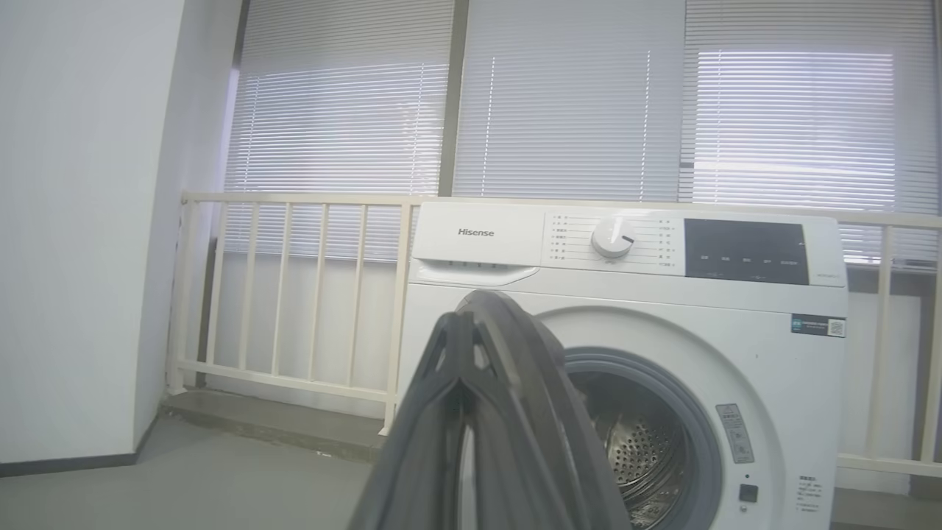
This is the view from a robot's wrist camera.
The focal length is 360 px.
Which half of the picture (right or left) would you mask so that the knob stays visible?
Answer:
Left.
Would a person facing the camera need to reach to their right to get the knob?
Answer:
No.
